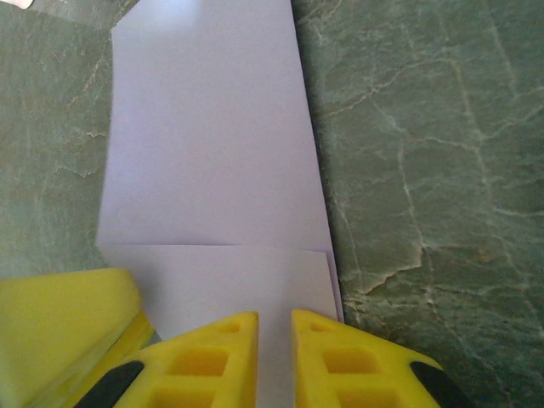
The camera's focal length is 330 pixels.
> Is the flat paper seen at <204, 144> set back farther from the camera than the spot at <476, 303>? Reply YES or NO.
YES
